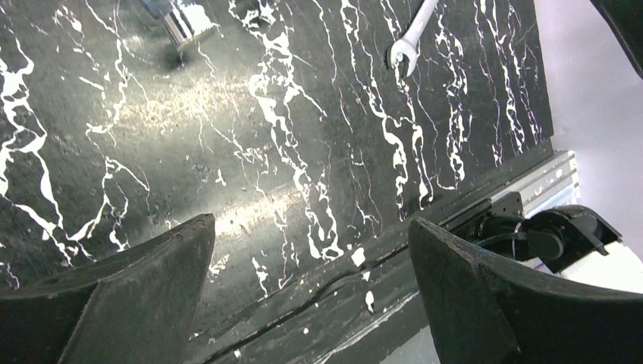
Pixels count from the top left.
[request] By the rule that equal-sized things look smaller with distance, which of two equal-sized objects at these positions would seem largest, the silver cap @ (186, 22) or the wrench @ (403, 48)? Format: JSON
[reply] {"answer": "the silver cap"}
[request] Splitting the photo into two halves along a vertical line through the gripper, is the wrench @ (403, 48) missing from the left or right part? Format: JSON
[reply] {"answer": "left"}
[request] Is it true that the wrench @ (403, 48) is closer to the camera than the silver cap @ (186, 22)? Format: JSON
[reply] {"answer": "no"}
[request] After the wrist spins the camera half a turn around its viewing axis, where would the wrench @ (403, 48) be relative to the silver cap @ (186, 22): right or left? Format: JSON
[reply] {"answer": "left"}
